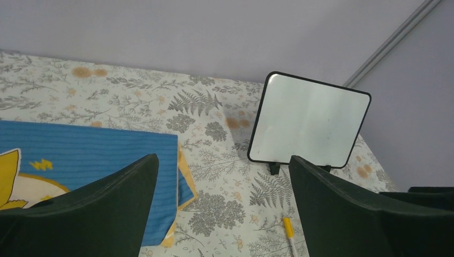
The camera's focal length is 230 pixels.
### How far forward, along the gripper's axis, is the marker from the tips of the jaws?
89mm.

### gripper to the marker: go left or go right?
Right.

